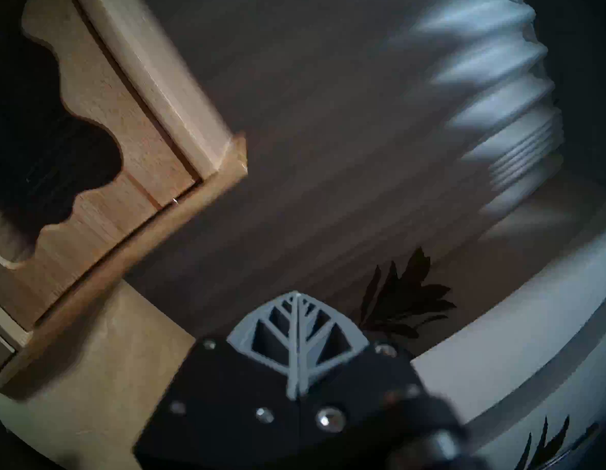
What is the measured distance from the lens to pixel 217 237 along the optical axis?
108.4 centimetres

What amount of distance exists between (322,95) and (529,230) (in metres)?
1.531

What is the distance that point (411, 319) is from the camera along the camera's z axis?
114.8cm

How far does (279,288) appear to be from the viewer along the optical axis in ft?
4.194

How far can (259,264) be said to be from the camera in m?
1.189

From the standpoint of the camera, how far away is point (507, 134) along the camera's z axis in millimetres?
1250

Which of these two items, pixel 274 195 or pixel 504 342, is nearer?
pixel 504 342

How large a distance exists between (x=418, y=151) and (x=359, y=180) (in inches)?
13.12

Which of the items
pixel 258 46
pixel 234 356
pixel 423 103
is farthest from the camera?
pixel 423 103

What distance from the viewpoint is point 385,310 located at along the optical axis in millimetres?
1102

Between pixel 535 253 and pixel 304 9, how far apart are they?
1.740 meters

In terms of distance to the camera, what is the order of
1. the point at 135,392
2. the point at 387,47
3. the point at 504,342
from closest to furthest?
the point at 135,392 → the point at 504,342 → the point at 387,47

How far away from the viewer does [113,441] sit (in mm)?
283

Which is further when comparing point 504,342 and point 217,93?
point 217,93

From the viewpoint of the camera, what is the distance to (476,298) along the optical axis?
1.276 m

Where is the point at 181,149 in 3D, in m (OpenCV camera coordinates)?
(-0.091, -0.064, 0.176)

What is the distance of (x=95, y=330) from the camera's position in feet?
1.233

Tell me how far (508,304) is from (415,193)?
0.730 metres

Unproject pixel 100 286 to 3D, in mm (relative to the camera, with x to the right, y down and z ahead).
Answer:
(-144, 38, 158)

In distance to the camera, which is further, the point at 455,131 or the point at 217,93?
the point at 455,131

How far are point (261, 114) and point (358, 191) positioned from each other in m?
0.541

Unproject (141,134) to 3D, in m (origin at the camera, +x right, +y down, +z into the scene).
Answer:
(-0.117, -0.072, 0.164)
